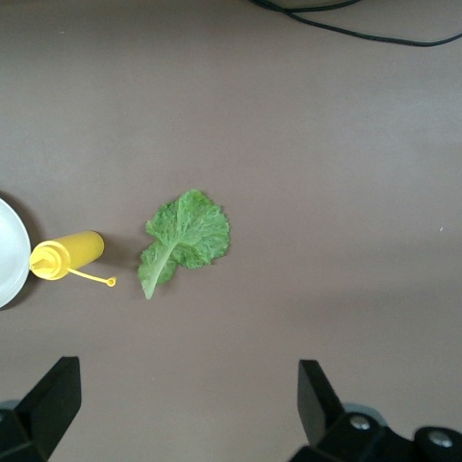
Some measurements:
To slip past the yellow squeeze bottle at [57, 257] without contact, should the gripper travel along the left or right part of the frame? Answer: right
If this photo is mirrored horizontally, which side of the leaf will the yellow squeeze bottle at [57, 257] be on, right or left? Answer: right
